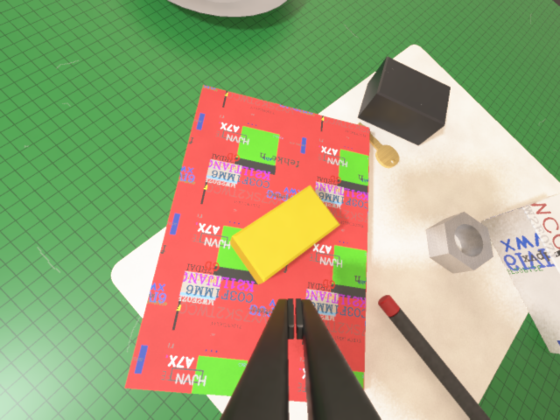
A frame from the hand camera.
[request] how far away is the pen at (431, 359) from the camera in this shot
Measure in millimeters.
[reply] 197 millimetres.
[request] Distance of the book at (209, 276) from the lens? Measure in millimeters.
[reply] 172 millimetres.
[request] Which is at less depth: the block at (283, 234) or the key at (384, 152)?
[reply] The block.
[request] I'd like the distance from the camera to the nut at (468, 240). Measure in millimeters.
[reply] 234 millimetres.
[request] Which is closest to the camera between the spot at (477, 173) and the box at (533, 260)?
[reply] The box at (533, 260).
